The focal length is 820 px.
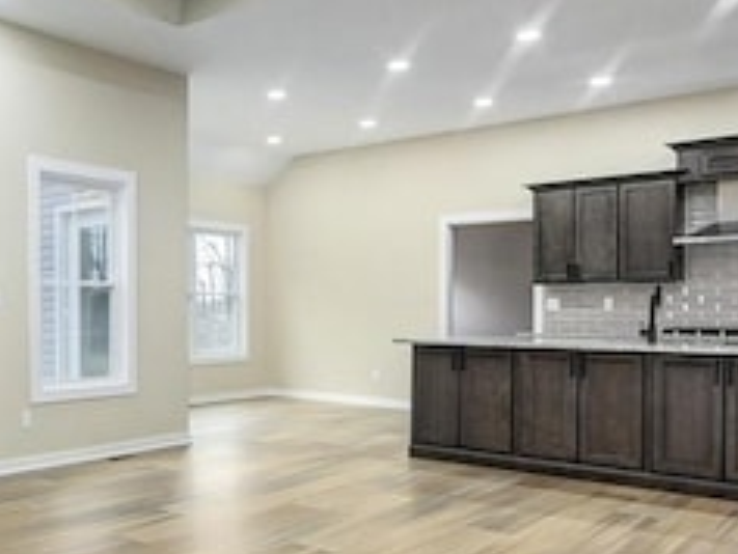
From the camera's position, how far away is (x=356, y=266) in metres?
10.4

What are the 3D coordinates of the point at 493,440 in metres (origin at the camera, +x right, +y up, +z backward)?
(0.81, -1.20, -6.31)

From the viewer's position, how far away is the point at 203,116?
863 centimetres

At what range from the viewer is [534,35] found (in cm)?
663

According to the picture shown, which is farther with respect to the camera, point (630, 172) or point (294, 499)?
point (630, 172)

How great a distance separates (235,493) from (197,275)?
543cm

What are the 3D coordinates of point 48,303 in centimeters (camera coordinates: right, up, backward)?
(-253, -20, -604)

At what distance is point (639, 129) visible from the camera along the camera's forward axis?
895cm

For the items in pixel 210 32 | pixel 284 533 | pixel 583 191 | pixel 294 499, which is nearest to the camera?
pixel 284 533

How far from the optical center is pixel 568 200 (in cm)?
873

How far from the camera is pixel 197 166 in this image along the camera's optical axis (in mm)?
10036

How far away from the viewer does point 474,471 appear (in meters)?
6.12

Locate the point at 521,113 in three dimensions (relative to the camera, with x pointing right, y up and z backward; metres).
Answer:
(1.41, 1.66, -9.17)

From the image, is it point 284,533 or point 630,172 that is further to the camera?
point 630,172

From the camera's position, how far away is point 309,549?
3.91m

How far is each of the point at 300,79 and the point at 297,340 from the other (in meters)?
4.26

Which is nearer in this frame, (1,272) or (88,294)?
(1,272)

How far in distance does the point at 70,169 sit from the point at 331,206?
16.3 ft

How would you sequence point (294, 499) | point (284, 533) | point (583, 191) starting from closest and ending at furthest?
1. point (284, 533)
2. point (294, 499)
3. point (583, 191)

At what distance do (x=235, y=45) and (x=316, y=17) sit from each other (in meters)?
0.80

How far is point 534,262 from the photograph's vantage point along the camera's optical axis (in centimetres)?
899

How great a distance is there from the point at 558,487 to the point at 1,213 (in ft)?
13.6

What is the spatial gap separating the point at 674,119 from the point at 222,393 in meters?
5.62
